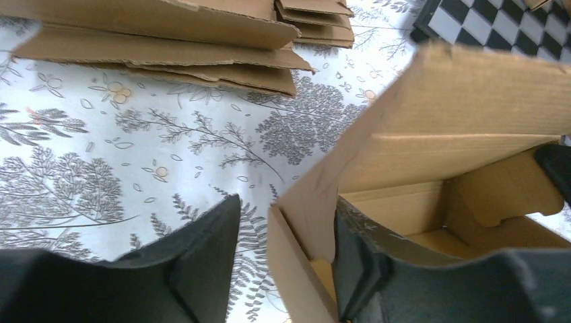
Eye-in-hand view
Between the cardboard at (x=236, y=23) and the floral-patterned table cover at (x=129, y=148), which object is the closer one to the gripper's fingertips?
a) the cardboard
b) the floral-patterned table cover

a

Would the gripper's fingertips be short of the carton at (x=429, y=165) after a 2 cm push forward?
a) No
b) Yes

b

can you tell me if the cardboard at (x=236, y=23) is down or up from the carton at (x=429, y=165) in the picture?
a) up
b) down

a

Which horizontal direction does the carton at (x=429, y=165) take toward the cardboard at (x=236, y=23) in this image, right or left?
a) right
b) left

b

